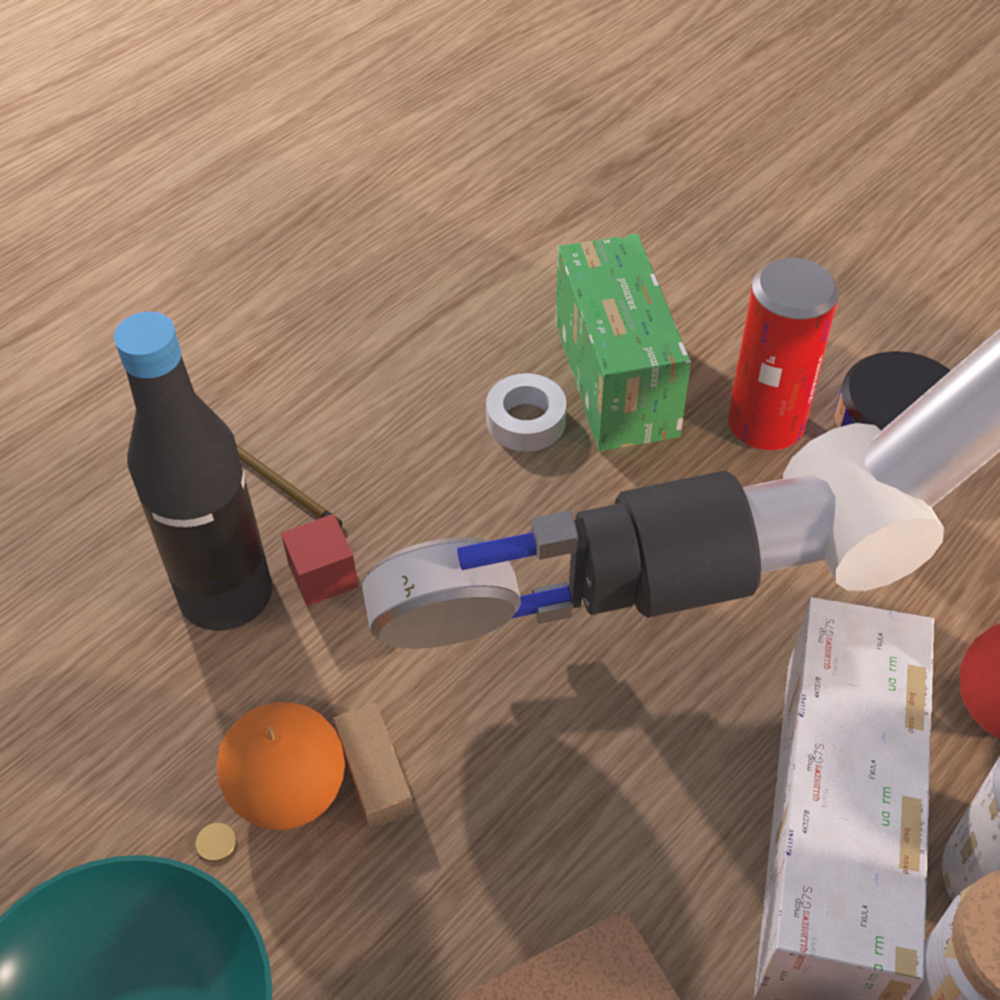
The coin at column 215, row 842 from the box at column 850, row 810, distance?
344 mm
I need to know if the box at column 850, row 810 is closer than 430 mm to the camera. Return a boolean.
false
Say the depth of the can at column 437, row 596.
710 mm
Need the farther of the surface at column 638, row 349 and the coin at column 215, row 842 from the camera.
the surface at column 638, row 349
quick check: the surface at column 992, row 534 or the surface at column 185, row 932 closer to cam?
the surface at column 185, row 932
